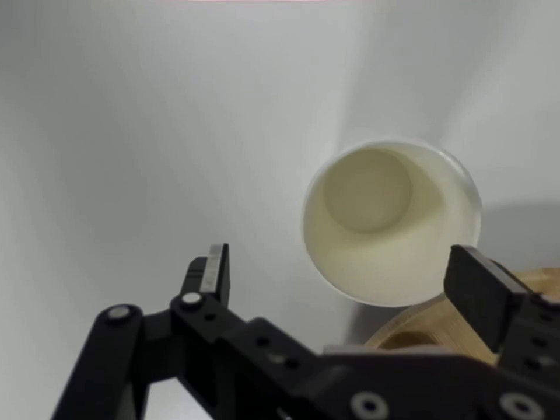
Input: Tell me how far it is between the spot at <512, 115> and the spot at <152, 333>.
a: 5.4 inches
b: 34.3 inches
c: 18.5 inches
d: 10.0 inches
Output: d
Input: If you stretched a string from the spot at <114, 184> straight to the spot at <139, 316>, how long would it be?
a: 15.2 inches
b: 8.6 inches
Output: b
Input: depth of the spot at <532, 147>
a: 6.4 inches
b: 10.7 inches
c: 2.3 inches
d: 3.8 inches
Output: b
